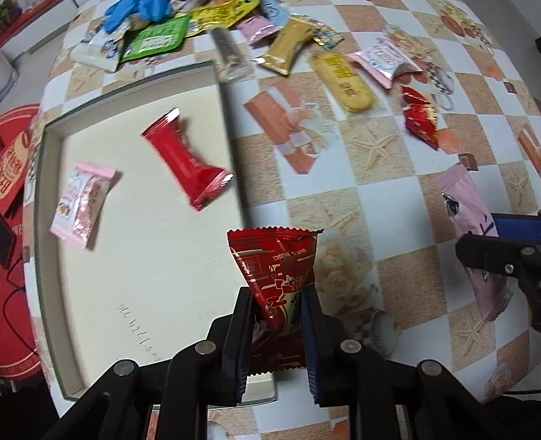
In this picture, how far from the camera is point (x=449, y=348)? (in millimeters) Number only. 191
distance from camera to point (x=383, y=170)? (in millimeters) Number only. 227
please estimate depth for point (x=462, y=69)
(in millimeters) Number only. 252
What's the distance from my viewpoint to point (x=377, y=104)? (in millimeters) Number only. 241
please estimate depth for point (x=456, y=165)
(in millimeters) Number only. 131
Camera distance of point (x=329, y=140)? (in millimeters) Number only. 234
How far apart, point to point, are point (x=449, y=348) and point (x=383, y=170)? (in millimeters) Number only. 180
